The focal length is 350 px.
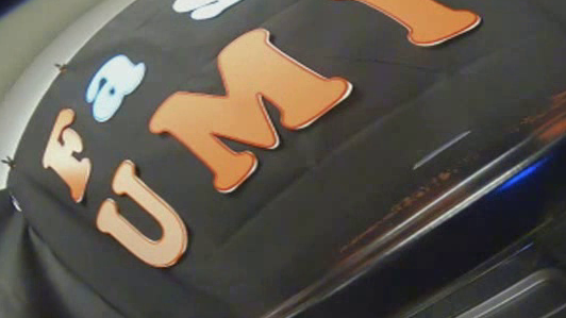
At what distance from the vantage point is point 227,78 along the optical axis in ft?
2.202

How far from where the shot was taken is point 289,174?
2.085 feet

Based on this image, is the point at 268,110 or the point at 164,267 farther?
the point at 164,267

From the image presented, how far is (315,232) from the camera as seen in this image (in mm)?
625

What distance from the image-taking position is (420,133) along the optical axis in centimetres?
54.3

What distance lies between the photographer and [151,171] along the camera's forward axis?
760mm

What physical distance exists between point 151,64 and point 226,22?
0.639 feet

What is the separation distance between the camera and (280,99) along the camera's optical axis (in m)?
0.634

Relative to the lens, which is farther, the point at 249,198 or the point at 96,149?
the point at 96,149

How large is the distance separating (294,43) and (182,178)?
0.377 meters

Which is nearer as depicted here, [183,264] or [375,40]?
[375,40]

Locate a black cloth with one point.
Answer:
[4, 307]

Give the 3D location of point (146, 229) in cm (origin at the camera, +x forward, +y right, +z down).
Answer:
(79.0, -33.8, 16.7)

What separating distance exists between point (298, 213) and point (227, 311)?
1.128 feet

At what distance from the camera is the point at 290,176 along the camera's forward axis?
0.635 meters

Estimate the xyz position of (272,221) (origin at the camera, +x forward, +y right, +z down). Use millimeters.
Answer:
(658, -20, 135)

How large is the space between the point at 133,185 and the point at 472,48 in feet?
2.497

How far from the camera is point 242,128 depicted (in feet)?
2.184
